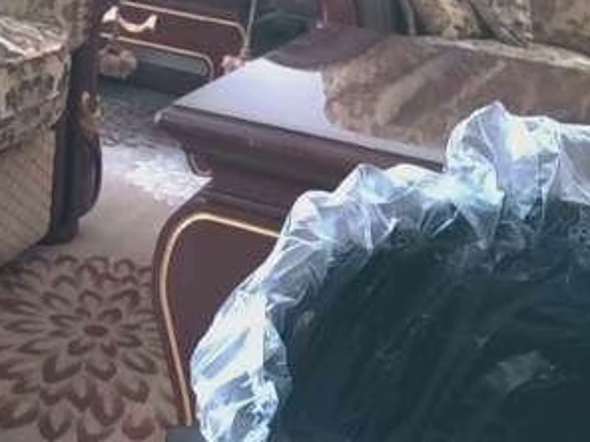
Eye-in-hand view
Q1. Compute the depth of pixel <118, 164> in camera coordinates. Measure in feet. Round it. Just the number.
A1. 7

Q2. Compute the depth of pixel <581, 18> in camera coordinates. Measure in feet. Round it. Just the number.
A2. 7

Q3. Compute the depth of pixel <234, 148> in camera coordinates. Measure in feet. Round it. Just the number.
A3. 2

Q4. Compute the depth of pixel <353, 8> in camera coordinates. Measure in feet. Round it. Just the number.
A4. 6

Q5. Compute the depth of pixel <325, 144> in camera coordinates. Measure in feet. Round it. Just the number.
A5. 2

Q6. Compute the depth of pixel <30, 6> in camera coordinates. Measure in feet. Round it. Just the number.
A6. 4

